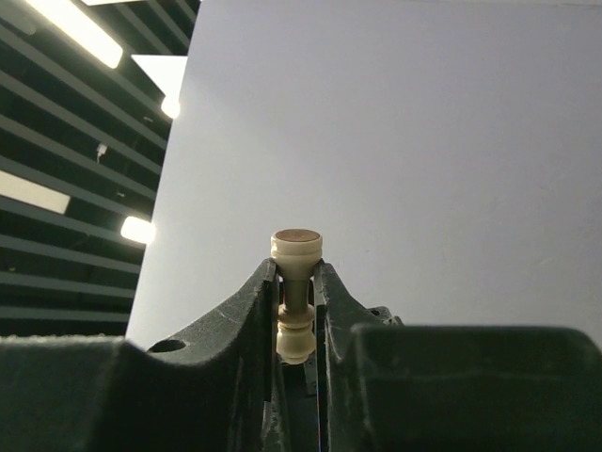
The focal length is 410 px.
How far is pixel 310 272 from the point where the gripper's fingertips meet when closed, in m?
0.010

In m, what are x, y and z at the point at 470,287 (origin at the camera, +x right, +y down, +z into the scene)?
(0.239, 0.087, 0.564)

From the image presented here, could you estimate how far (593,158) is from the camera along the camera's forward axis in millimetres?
537

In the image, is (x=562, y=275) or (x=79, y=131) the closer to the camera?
(x=562, y=275)

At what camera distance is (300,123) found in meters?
0.700

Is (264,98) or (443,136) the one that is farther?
(264,98)

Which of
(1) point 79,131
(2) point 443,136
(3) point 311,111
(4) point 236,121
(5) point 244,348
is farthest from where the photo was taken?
(1) point 79,131

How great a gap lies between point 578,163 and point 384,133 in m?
0.275

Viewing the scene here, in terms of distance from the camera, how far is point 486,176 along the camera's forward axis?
58.1cm

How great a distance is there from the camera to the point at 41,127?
1.843 m

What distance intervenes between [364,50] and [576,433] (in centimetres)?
72.8

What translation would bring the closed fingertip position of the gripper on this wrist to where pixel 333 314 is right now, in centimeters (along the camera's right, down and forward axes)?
(0.8, 0.3, -5.5)

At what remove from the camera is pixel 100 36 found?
1885 millimetres

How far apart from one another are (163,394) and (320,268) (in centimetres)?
9.3

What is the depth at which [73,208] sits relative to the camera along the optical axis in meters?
2.057

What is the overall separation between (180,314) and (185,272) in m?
0.073

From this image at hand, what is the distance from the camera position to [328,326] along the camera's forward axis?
0.288ft

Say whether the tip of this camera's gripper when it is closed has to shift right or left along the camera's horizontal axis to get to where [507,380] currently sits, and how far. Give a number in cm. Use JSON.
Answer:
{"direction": "right", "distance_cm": 1.7}

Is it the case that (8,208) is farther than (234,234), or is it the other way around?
(8,208)

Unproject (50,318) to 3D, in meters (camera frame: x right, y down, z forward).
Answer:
(-1.268, 0.469, 2.095)

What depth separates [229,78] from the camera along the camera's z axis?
76.9 cm

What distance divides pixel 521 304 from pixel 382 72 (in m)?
0.413

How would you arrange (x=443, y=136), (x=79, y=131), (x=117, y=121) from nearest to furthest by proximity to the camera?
(x=443, y=136) < (x=79, y=131) < (x=117, y=121)

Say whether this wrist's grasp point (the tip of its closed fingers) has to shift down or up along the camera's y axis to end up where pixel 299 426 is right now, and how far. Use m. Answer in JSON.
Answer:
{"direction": "down", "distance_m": 0.081}

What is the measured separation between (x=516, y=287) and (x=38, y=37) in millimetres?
2055

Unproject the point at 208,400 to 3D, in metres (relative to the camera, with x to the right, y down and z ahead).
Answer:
(-0.013, 0.024, 0.056)

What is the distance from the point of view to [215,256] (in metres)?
0.719
